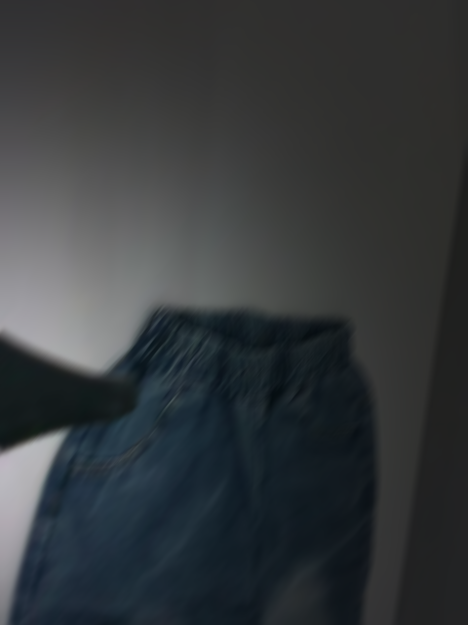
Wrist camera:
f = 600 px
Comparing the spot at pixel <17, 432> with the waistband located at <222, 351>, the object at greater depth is the waistband located at <222, 351>.
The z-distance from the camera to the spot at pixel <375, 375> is 67.0cm.
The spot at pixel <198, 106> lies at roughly 48.5cm from the camera.
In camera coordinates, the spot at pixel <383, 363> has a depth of 67.5cm.
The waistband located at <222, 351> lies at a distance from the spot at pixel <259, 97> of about 22.1cm.
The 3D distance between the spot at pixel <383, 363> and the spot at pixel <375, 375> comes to 1.7cm.
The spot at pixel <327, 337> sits 58.9cm from the camera.
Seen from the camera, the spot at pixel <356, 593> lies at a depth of 67.9cm.
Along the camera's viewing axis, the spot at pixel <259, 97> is 51.9cm out.
